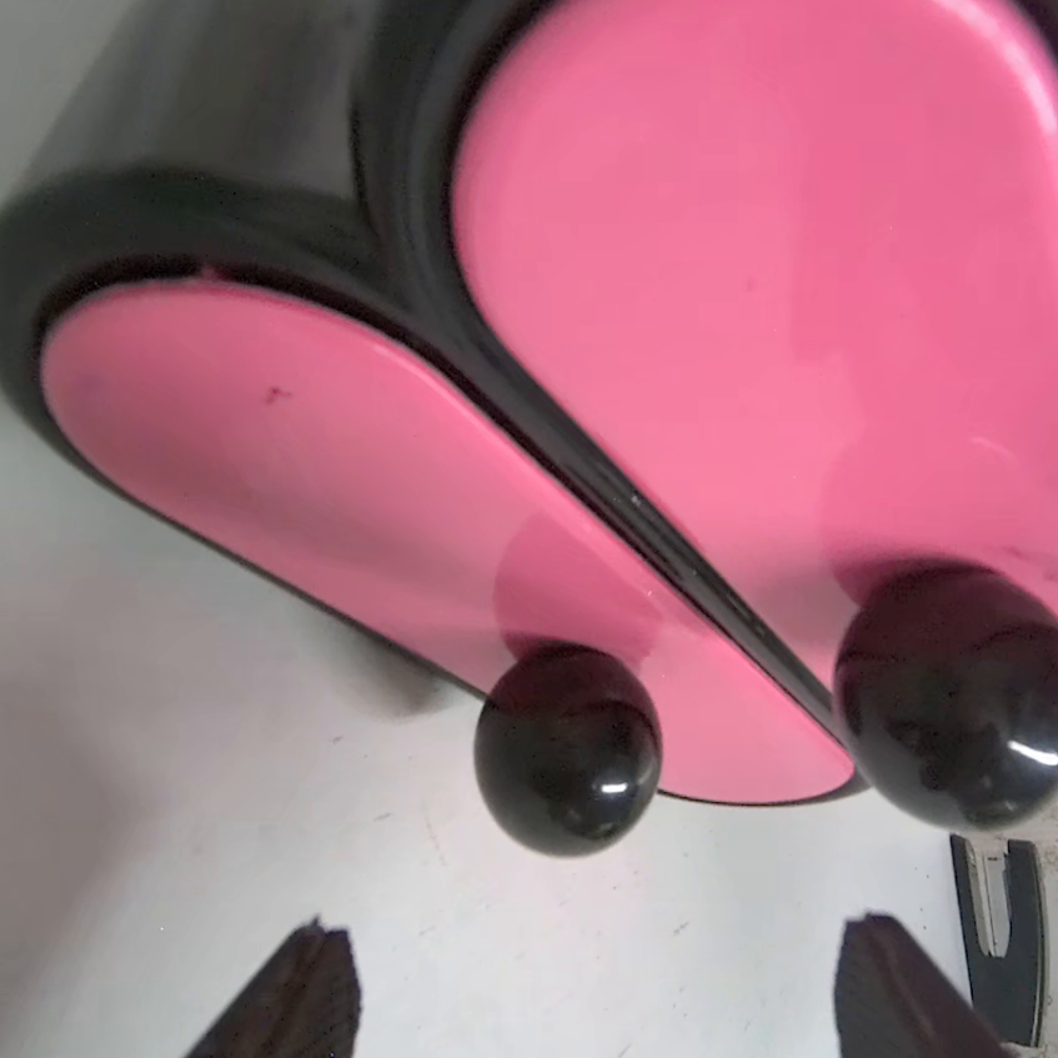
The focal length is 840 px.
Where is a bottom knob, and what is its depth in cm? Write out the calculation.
Position in the image: (563, 728)
Edges: (475, 751), (660, 751)
Size in pixels = 660 − 475 = 185 px
Physical size ≈ 2.7 cm
Depth = focal length × physical size ÷ size in pixels = 840 × 2.7 ÷ 185 = 12.3 cm
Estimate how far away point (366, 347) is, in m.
0.079
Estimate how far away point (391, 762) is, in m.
0.147
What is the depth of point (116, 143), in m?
0.074
